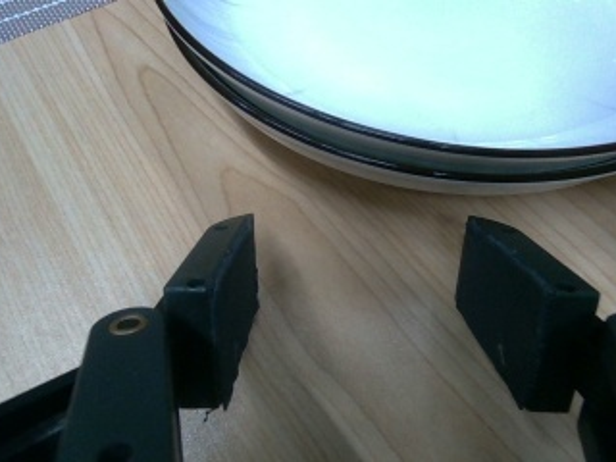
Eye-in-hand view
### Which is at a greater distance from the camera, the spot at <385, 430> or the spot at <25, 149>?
the spot at <25, 149>

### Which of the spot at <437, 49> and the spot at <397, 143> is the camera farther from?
the spot at <437, 49>

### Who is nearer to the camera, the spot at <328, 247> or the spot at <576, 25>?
the spot at <328, 247>

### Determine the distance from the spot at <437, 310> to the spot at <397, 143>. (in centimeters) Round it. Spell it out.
five centimetres

